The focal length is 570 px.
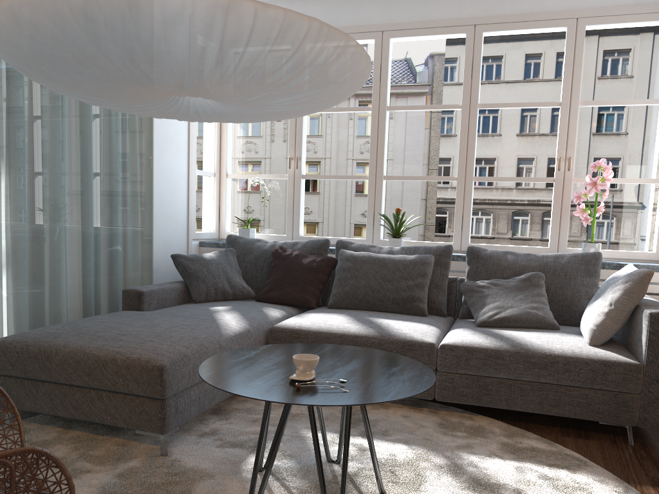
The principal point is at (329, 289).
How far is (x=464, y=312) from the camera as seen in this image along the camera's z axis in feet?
11.9

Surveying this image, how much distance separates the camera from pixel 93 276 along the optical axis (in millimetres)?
3523

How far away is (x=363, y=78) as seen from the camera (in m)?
2.27

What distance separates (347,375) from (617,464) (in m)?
1.38

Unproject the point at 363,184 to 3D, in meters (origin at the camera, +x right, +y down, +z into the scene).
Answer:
(3.70, -11.28, 61.20)

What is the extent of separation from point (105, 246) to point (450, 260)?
88.3 inches

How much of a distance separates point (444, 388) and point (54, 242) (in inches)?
90.3

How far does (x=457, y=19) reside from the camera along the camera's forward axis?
13.7ft

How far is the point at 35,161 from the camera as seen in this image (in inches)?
120

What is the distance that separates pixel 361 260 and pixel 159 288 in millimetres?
1313

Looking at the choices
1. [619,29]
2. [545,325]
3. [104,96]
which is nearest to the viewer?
[104,96]

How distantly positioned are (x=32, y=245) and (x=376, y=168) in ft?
8.31

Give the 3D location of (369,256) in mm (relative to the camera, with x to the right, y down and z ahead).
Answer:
(269, -224, 3808)

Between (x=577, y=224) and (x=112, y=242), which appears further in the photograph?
(x=577, y=224)

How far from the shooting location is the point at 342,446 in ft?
7.58

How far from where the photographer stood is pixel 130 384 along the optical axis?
2350 millimetres

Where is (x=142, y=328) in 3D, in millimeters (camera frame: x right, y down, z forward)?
(-928, 192, 2825)

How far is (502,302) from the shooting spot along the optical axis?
335 cm

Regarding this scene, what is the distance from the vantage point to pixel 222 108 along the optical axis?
2.43 metres

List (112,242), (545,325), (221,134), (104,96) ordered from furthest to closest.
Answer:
(221,134) → (112,242) → (545,325) → (104,96)

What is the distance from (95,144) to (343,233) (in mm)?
59247

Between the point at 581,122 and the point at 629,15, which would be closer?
the point at 629,15

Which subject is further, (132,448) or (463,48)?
(463,48)
